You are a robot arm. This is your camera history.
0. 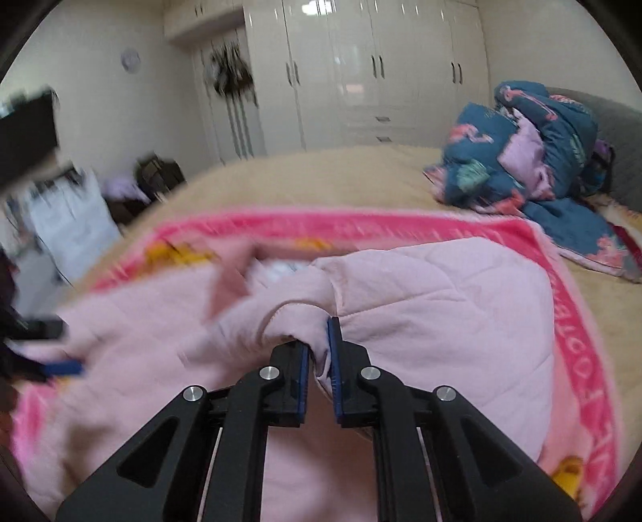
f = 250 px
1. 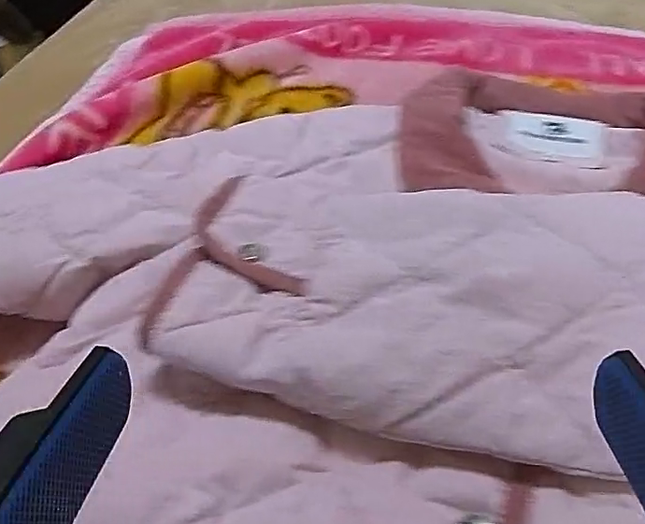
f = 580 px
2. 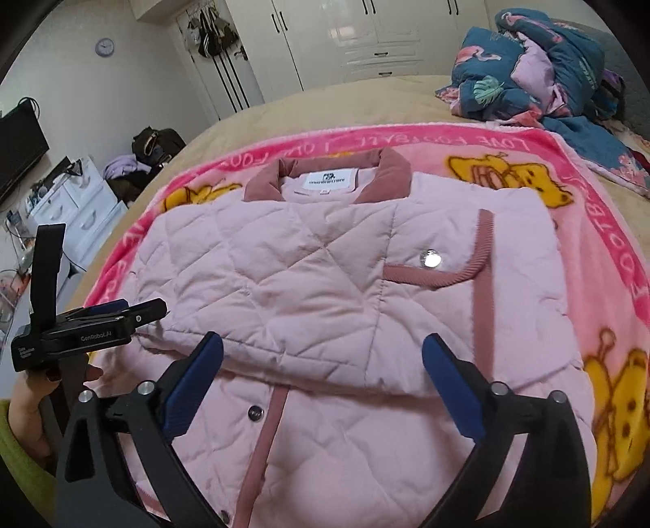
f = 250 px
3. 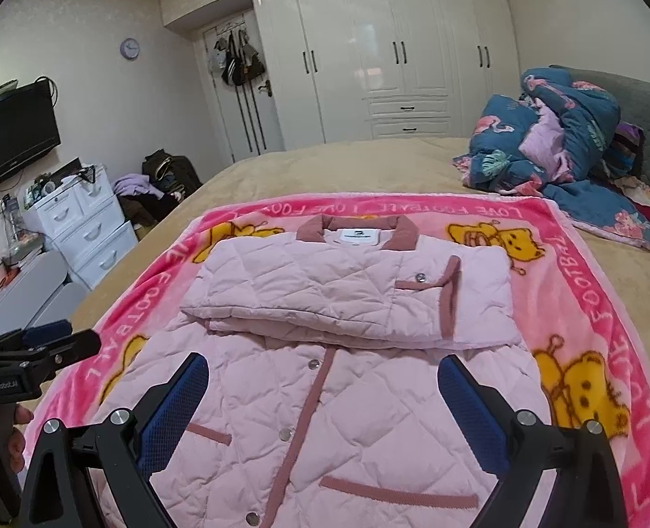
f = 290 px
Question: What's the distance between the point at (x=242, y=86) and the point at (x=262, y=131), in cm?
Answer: Around 61.2 centimetres.

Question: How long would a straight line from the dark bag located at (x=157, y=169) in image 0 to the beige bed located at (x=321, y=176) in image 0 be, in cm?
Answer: Close to 168.4 centimetres.

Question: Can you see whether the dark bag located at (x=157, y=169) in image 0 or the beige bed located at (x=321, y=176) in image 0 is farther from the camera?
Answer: The dark bag is farther.

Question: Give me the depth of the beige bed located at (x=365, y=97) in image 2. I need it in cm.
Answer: It's 82.1 centimetres away.

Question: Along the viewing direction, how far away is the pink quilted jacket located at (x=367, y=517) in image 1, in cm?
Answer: Estimated at 24.2 centimetres.

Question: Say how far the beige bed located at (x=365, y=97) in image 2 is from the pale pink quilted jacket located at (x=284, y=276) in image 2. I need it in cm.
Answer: About 95.9 centimetres apart.

